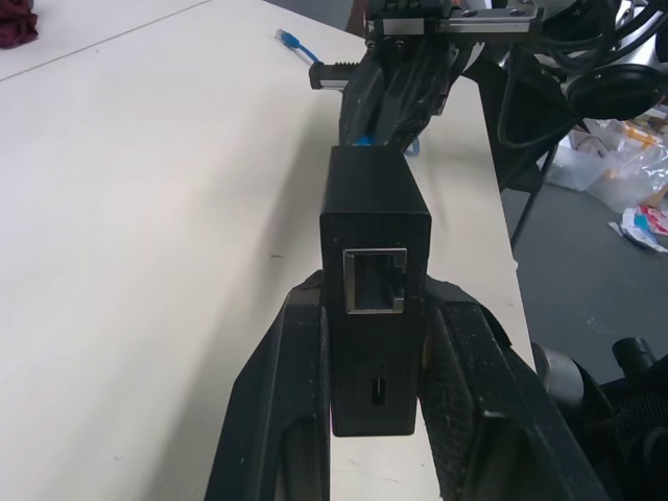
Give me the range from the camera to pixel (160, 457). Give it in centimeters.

Looks like 14.6 cm.

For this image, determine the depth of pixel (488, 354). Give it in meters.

I'd estimate 0.065 m.

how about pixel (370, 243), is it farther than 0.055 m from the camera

Yes

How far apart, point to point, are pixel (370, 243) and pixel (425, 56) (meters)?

Approximately 0.156 m.

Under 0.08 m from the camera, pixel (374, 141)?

No

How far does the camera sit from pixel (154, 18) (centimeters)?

Pixel (154, 18) sits about 41.5 cm away.

